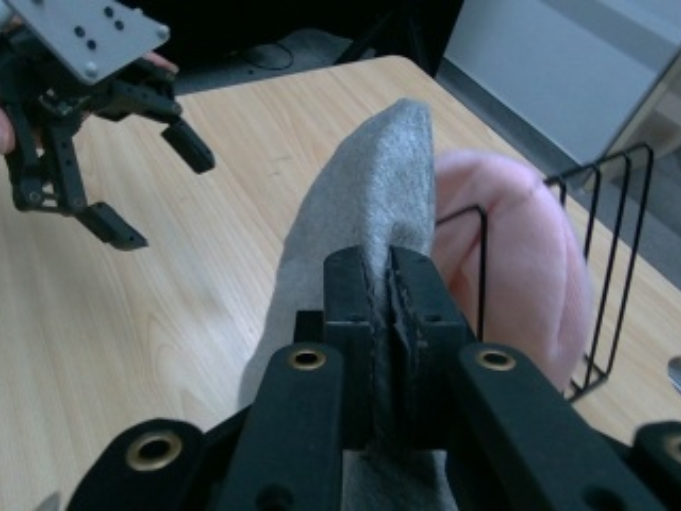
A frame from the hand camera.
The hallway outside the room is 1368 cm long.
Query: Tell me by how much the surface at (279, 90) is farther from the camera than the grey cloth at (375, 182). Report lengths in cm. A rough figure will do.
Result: 47
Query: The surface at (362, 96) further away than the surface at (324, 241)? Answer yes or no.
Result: yes
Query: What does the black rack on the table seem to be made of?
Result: Metal wire
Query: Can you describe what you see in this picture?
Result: A black gripper holds a piece of grey fabric over a wooden table, next to a soft pink item in a black wire rack, with another black gripper at the upper left.
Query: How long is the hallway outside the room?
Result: The hallway outside the room is 1368 cm long.
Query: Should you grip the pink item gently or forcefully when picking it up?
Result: Gently
